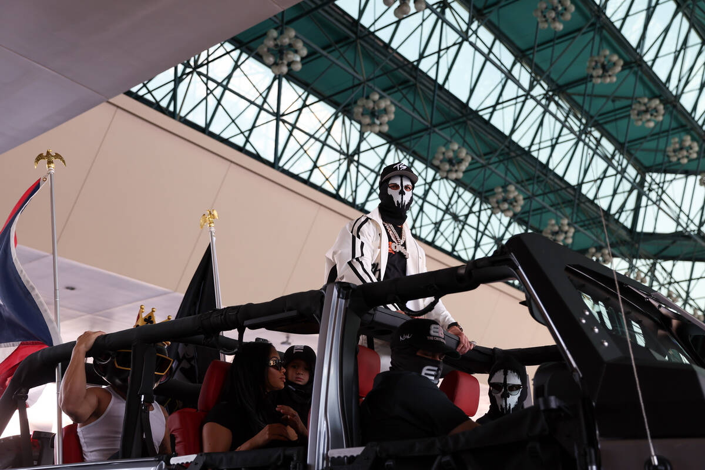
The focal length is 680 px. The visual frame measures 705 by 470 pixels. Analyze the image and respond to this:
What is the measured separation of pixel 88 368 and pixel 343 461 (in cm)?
296

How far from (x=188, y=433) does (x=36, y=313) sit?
2636 mm

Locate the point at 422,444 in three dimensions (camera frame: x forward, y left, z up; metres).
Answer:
(2.08, -0.21, -0.64)

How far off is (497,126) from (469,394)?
19.4m

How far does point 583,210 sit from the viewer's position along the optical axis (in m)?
27.9

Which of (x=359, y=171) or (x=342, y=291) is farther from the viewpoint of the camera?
(x=359, y=171)

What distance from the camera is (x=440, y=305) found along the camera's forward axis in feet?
12.3

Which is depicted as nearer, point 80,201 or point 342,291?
point 342,291

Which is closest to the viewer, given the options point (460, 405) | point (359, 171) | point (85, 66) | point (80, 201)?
point (460, 405)

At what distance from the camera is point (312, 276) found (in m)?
14.9

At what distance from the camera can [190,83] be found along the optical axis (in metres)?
15.9

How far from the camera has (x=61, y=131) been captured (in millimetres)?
10500

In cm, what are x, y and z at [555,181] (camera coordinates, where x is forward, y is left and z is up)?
(2447, -726, 192)

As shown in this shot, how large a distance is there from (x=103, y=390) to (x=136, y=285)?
30.2 feet

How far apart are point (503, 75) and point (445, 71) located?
2.00m

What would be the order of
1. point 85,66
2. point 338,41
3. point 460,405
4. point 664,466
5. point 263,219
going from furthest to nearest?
1. point 338,41
2. point 263,219
3. point 85,66
4. point 460,405
5. point 664,466

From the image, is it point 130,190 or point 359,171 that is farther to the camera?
point 359,171

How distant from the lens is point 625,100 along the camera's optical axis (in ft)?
70.0

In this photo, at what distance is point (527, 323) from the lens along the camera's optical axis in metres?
20.9

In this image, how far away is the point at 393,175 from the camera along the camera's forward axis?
4.01 metres

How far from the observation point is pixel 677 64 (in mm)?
19156

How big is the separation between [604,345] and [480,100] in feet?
63.2

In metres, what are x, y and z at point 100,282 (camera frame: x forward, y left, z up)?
(12.20, 4.50, -0.85)
